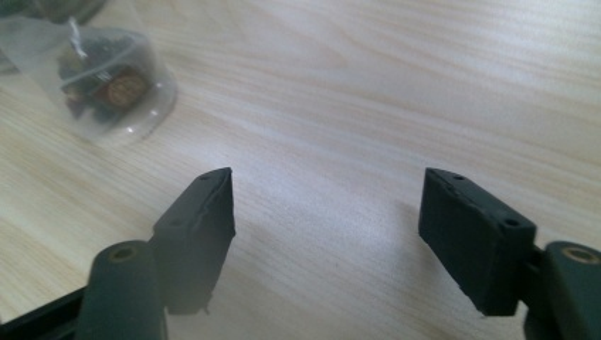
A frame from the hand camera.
* **direct distance the spot at [379, 210]–the tea bag at [107, 78]:** 12.3 centimeters.
* **direct distance the spot at [474, 284]–the spot at [223, 132]:** 11.2 centimeters.
* **direct distance the spot at [414, 121]–the spot at [75, 85]:** 14.4 centimeters.
